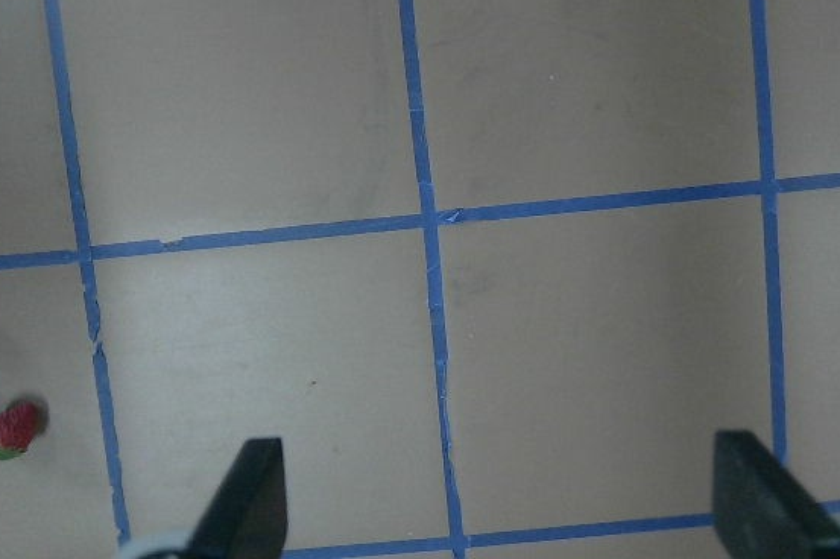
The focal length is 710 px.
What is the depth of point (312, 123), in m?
0.489
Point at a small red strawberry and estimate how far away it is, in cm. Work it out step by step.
Location: (8, 433)
Endpoints: (2, 413), (25, 449)
Size in pixels = sqrt((25 - 2)^2 + (449 - 413)^2) = 43 px
Real size ≈ 3.0 cm
Distance = focal length * real size / size in pixels = 710 * 3.0 / 43 = 49.5 cm
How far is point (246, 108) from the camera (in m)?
0.488
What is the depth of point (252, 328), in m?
0.503
